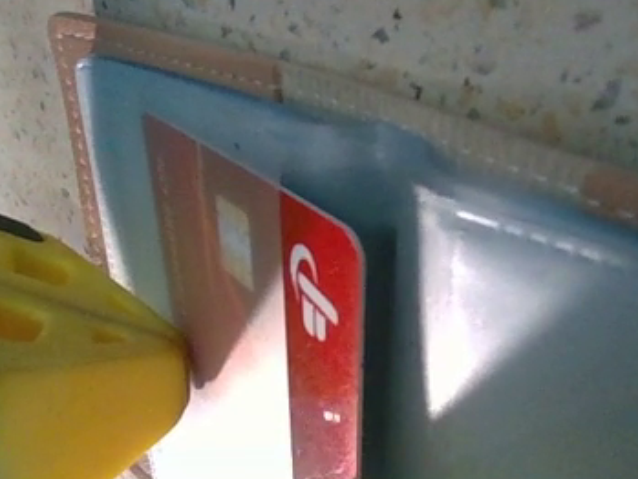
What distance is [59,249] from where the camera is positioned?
129mm

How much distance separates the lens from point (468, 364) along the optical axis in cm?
7.3

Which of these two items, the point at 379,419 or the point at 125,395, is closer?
the point at 379,419

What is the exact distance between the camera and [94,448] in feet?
0.347

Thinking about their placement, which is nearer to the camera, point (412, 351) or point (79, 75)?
point (412, 351)

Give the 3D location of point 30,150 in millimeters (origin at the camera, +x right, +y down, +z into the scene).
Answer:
(-70, -21, 175)

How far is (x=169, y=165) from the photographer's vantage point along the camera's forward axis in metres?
0.109

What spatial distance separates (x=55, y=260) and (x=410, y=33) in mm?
79

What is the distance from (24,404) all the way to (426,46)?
2.68 inches

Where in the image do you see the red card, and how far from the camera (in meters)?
(326, 304), 0.083 meters

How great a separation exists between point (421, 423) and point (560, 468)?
0.059 ft

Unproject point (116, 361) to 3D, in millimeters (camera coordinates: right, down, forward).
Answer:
(-30, 18, 105)

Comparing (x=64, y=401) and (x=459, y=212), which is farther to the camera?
(x=64, y=401)

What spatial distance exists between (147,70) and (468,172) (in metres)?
0.059

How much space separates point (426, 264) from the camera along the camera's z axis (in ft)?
0.243

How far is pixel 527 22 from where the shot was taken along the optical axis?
6.3 centimetres

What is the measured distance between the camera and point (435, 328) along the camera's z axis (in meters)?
0.075

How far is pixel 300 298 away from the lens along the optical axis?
0.088 m
